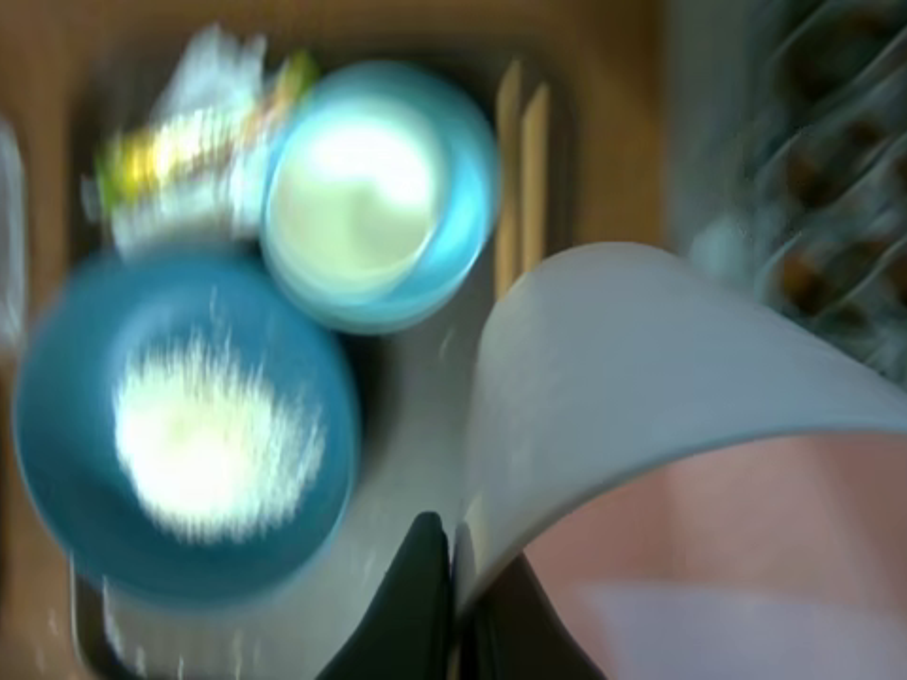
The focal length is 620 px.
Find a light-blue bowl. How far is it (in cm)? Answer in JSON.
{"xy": [135, 308], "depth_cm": 36.3}
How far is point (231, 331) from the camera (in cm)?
36.9
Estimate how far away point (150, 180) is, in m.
0.34
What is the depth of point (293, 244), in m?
0.31
